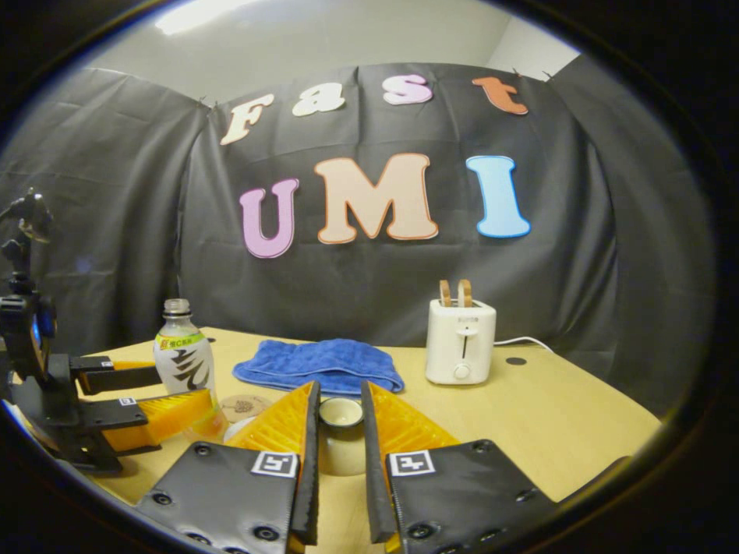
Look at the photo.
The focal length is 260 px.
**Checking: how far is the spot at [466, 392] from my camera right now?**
Approximately 15.4 in

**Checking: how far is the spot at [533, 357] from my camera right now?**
Approximately 20.5 in

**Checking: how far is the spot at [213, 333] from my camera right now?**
Approximately 28.8 in

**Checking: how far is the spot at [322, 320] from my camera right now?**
Approximately 31.9 in

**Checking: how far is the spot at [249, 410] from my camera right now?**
Approximately 11.8 in

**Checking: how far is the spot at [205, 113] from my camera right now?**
Approximately 38.8 in

